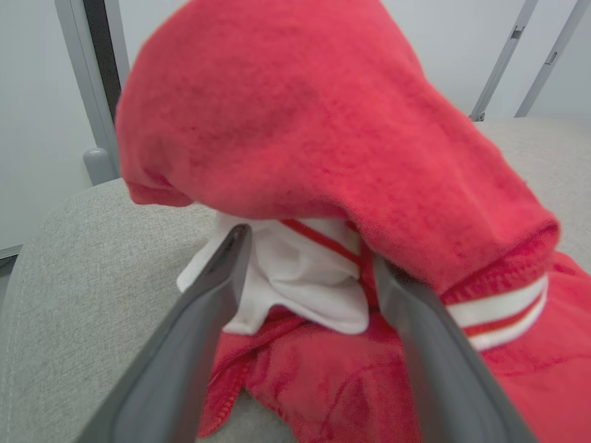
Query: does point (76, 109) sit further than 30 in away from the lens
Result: No.
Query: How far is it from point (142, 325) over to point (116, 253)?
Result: 2.8 in.
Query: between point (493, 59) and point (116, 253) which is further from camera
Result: Point (493, 59).
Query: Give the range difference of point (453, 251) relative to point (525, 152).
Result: -13.2 in.
